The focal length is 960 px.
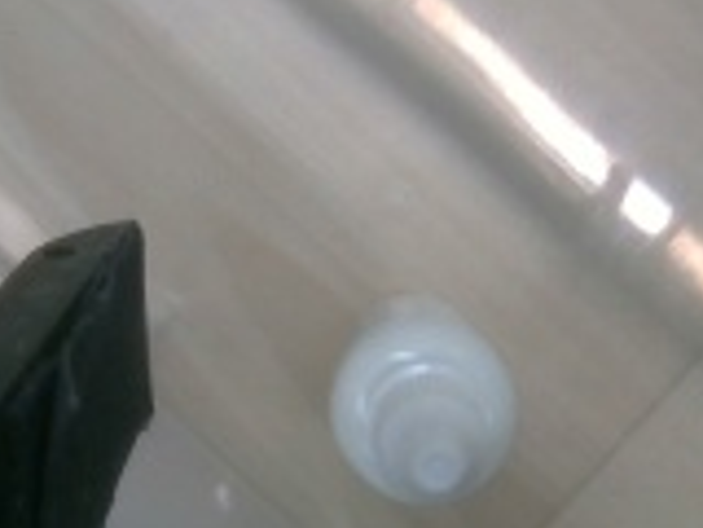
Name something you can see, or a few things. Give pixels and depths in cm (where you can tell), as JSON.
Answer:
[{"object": "box floor", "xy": [147, 112], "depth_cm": 20.8}, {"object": "small white bottle", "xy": [423, 402]}]

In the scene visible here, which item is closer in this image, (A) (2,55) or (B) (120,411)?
(B) (120,411)

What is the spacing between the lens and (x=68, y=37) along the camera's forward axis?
0.208 m

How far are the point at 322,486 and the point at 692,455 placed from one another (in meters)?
0.081

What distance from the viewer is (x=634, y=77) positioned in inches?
8.08

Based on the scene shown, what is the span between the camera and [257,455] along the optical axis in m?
0.213

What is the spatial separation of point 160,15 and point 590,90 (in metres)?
0.095

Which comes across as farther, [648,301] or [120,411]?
[648,301]

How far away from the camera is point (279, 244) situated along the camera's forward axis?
0.209 meters

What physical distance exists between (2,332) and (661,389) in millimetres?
163

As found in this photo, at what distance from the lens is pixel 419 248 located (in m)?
0.209

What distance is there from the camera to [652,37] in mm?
205

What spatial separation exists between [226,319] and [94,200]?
0.128ft

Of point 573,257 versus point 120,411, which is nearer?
point 120,411

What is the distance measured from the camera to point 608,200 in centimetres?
20.7

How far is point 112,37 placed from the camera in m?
0.207

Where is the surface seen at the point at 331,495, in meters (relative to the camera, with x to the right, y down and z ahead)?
(-0.004, 0.050, 0.213)

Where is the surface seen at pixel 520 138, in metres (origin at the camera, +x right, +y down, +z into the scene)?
(0.037, -0.027, 0.207)
